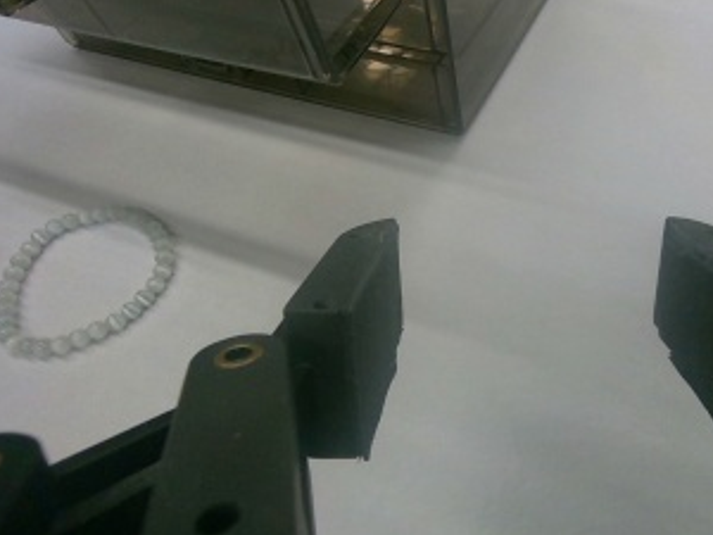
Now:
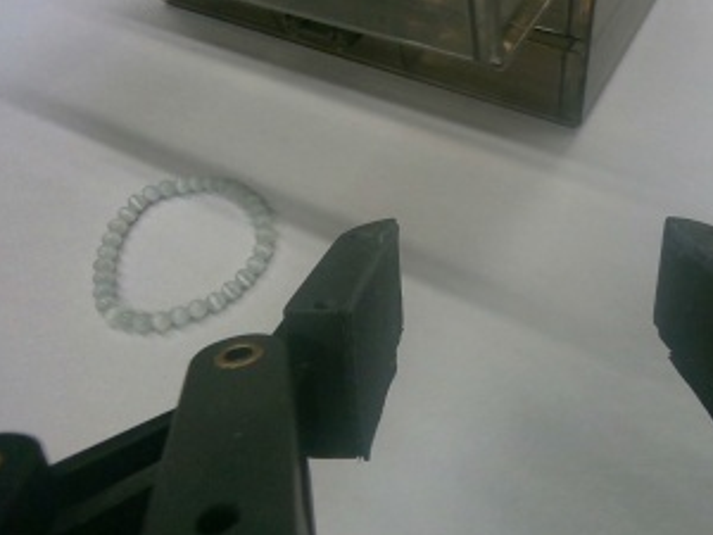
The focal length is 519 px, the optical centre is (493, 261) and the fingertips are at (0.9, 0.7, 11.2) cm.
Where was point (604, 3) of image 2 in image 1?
[462, 19]
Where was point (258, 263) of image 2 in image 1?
[158, 284]
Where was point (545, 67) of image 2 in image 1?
[421, 82]
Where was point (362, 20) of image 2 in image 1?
[237, 54]
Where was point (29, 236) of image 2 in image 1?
out of view
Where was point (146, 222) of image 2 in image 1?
[50, 255]
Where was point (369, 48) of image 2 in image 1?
[265, 77]
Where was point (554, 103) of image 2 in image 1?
[437, 114]
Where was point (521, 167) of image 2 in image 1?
[410, 176]
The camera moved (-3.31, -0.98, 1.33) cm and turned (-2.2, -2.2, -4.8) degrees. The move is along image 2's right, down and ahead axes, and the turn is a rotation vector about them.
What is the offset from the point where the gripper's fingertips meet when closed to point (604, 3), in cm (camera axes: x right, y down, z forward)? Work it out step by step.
In image 1: (462, 19)
Lens distortion: small
Corrected for the turn = (462, 19) rotated by (2.2, 2.2, 4.8) degrees = (503, -6)
Disparity in x = 503 - 604 = -101 px
Pixels from centre = 503 - 493 = 10 px
Depth = (focal length * move right - pixels from centre * move ahead) / disparity = (519 * (-3.31) - 10 * 1.33) / (-101) = (-1717.89 - 13.3) / (-101) = -1731.19 / (-101) = 17.1 cm
Right of the camera = (x - centre x) * depth / focal length = (604 - 493) * 17.1 / 519 = 3.7 cm
Down from the camera = (y - centre y) * depth / focal length = (3 - 261) * 17.1 / 519 = -8.5 cm
Offset = (right, down, depth) - fingertips = (3.7, -8.5, 17.1) - (0.9, 0.7, 11.2) = (2.8, -9.2, 5.9) cm
Between the fingers? no
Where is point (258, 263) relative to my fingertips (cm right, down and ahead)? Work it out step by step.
In image 1: (158, 284)
Lens distortion: small
Corrected for the turn = (158, 284) rotated by (2.2, 2.2, 4.8) degrees = (186, 237)
Disparity in x = 186 - 258 = -72 px
Pixels from centre = 186 - 493 = -307 px
Depth = (focal length * move right - pixels from centre * move ahead) / disparity = (519 * (-3.31) - (-307) * 1.33) / (-72) = (-1717.89 - (-408.31)) / (-72) = -1309.58 / (-72) = 18.2 cm
Right of the camera = (x - centre x) * depth / focal length = (258 - 493) * 18.2 / 519 = -8.2 cm
Down from the camera = (y - centre y) * depth / focal length = (263 - 261) * 18.2 / 519 = 0.1 cm
Offset = (right, down, depth) - fingertips = (-8.2, 0.1, 18.2) - (0.9, 0.7, 11.2) = (-9.1, -0.6, 7.0) cm
Between the fingers? no
